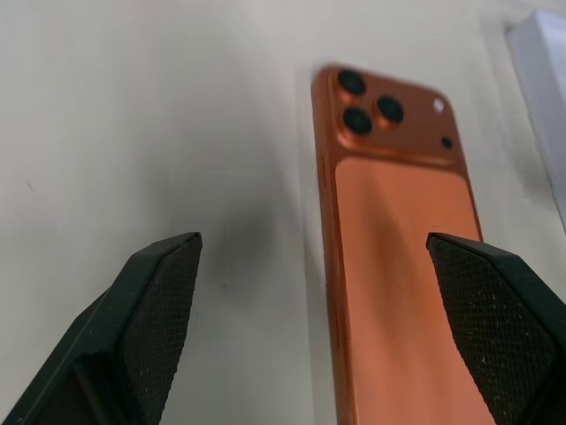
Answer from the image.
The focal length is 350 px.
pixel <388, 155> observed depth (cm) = 14.8
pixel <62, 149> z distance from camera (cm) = 11.5
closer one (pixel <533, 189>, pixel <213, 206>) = pixel <213, 206>
